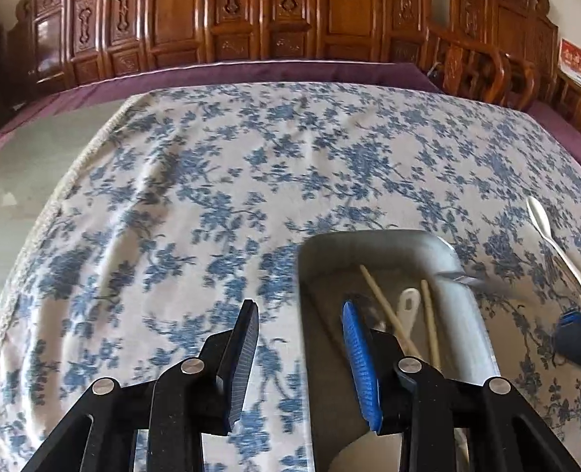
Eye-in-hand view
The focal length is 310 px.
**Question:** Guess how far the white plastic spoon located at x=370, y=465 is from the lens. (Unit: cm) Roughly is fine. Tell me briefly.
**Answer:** Somewhere near 14cm.

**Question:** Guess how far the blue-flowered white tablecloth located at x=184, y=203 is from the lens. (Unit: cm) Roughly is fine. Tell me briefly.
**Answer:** Somewhere near 32cm.

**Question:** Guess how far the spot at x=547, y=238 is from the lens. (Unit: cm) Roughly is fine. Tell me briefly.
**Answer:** Somewhere near 29cm.

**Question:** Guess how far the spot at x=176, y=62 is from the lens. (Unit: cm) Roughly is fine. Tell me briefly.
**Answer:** Somewhere near 105cm.

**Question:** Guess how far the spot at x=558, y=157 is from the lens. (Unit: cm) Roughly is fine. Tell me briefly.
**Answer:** Somewhere near 45cm.

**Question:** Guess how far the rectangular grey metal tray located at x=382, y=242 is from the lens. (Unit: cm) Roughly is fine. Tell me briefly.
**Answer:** Somewhere near 23cm.

